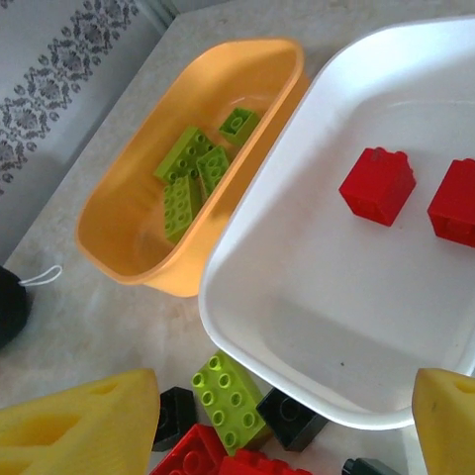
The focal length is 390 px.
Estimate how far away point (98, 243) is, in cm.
35.5
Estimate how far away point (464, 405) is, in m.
0.071
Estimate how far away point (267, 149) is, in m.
0.299
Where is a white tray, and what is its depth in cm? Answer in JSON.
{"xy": [333, 302], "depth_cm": 26.2}
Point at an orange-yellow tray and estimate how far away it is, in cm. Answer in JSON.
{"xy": [256, 74], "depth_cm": 38.9}
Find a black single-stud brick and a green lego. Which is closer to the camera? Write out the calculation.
Black single-stud brick: pixel (296, 425), depth ≈ 21.5 cm
Green lego: pixel (230, 396), depth ≈ 24.5 cm
Depths: 21.5 < 24.5
Closer: black single-stud brick
